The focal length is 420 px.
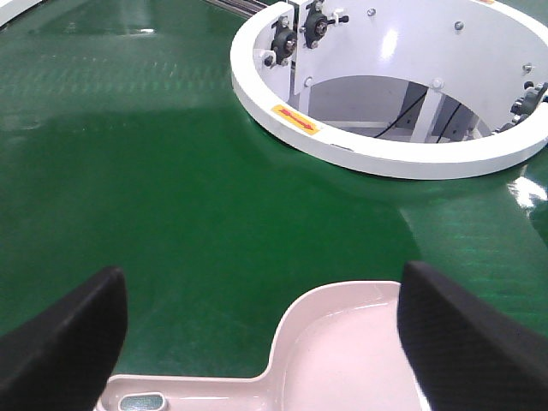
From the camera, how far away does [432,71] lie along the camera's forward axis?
103.6cm

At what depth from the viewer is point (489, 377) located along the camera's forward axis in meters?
0.077

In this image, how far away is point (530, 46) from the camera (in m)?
0.807

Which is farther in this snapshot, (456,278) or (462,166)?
(462,166)

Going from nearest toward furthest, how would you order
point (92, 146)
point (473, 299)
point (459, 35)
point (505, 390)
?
point (505, 390)
point (473, 299)
point (92, 146)
point (459, 35)

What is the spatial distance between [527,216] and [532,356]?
0.536m

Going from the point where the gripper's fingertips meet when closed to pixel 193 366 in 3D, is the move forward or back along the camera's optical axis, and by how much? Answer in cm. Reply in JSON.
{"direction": "forward", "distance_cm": 27.8}

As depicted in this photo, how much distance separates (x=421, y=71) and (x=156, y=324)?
90.2 cm

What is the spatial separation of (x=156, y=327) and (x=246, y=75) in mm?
418

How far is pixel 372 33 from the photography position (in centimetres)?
101.8

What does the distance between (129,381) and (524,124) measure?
1.938 feet

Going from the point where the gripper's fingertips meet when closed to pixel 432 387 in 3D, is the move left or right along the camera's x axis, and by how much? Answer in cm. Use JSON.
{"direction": "right", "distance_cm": 4.2}

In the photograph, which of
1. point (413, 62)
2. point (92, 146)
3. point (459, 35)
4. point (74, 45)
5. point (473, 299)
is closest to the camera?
point (473, 299)

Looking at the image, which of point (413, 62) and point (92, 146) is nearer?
point (92, 146)

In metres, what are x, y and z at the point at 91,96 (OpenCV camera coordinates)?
(-0.284, -0.149, 0.703)

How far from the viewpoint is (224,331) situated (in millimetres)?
422

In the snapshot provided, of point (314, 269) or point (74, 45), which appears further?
point (74, 45)

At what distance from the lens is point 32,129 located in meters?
0.638

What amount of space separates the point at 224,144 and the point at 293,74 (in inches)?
17.53

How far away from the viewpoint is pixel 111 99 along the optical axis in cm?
69.8

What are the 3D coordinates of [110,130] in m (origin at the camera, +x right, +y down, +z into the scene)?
(-0.229, -0.085, 0.641)

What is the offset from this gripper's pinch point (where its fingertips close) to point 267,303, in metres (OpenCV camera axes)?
(0.004, 0.093, 0.323)

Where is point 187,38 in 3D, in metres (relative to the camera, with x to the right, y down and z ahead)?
(-0.151, -0.299, 0.853)

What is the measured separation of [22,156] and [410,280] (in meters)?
0.615

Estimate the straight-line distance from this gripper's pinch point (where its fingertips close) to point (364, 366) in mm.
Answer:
325

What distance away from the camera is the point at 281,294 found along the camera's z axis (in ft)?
1.484

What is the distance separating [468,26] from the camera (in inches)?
36.70
